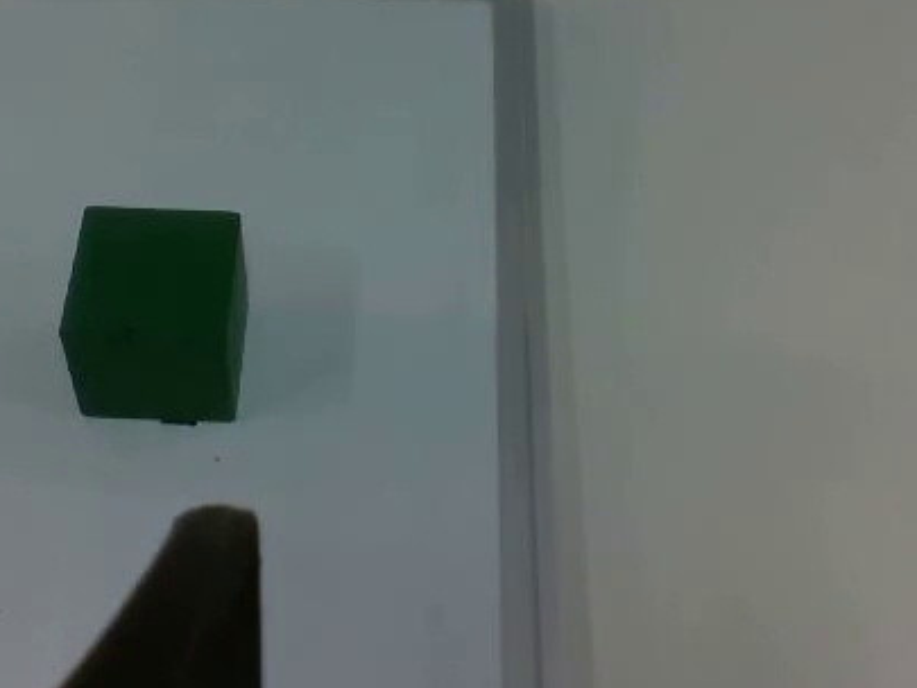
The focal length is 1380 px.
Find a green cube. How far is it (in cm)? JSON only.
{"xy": [152, 327], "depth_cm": 40.2}
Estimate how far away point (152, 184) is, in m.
0.506
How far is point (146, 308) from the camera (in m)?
0.405
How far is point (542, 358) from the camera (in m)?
0.452
